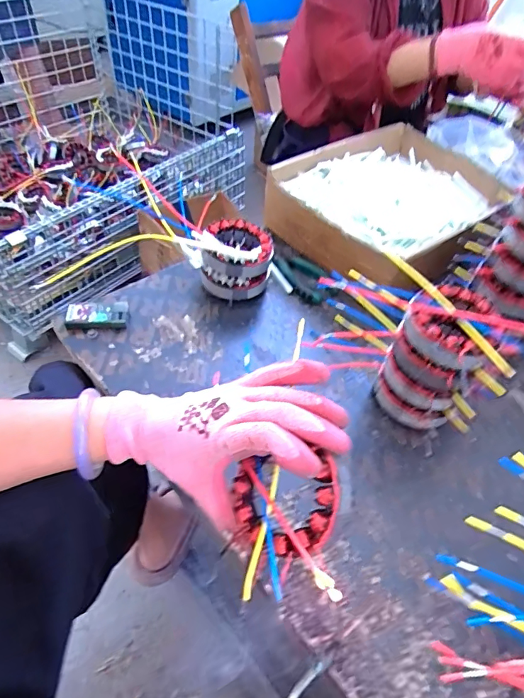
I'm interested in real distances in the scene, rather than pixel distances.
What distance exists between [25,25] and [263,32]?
75.8 cm

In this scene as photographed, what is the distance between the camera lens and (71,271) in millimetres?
1112

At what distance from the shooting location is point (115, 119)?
1.625m

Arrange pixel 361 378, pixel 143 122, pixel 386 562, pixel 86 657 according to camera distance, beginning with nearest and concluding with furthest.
1. pixel 386 562
2. pixel 361 378
3. pixel 86 657
4. pixel 143 122

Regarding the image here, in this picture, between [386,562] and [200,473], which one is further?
[386,562]

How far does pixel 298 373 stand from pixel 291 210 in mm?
357

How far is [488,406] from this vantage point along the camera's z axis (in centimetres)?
50.4

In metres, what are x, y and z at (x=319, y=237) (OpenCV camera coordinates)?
(0.076, -0.145, 0.588)

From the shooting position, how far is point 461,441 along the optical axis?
473mm

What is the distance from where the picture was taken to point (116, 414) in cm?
34.7

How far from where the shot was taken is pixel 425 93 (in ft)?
3.307

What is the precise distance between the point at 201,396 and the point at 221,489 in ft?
0.230

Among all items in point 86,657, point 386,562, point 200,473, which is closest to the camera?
point 200,473

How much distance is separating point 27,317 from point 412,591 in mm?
1009

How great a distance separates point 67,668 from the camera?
0.778 m

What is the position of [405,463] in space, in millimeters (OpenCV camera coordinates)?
(144, 115, 455)

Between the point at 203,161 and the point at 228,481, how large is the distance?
1133 mm

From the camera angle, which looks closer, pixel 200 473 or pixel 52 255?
pixel 200 473

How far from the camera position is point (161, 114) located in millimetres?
1467

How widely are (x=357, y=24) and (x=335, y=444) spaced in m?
0.796

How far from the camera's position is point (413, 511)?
16.74 inches

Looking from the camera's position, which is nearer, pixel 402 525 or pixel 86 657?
pixel 402 525

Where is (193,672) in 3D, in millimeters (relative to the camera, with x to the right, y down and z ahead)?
(-114, 544, 782)
